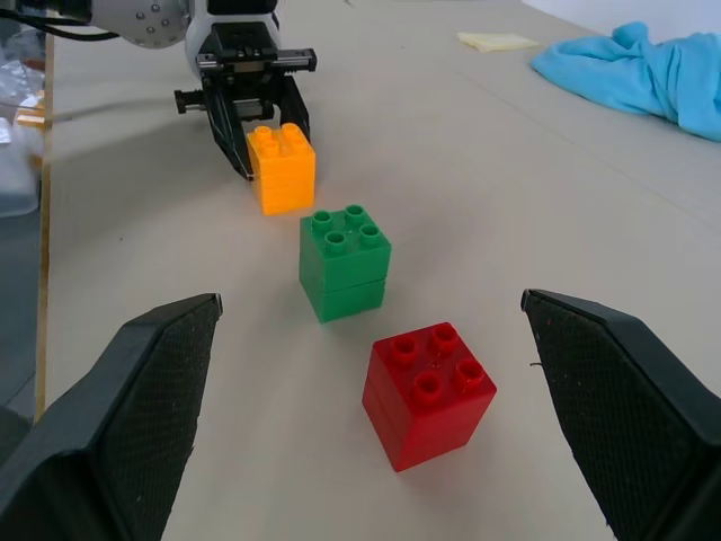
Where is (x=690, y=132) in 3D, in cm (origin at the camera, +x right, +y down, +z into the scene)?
(33.3, -13.5, 43.2)

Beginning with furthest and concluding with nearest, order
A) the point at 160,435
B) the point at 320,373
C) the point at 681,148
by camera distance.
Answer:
the point at 681,148 > the point at 320,373 > the point at 160,435

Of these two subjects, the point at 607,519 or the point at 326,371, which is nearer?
the point at 607,519

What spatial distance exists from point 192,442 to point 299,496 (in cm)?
7.9

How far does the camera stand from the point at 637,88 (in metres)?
0.456

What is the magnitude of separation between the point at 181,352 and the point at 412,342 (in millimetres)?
87

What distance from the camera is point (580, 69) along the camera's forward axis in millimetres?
490

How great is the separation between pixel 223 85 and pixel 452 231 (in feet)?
0.556

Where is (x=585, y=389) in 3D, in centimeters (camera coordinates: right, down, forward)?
(4.1, 2.1, 7.8)

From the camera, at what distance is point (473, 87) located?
46.2cm

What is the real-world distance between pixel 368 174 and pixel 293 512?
0.716ft

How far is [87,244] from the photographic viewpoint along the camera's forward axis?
227 millimetres

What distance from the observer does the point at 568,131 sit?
15.79 inches

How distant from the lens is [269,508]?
143 mm

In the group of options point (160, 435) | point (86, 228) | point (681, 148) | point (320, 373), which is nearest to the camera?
point (160, 435)

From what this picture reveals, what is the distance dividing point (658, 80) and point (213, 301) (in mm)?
527

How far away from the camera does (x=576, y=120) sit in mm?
426

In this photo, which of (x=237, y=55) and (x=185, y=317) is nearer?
(x=185, y=317)

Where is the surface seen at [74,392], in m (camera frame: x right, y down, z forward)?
(-0.039, 0.017, 0.061)

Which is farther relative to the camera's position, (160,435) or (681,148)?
(681,148)

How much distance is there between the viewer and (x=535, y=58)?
544 millimetres

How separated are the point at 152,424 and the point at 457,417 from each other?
0.342 ft

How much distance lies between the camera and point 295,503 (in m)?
0.146
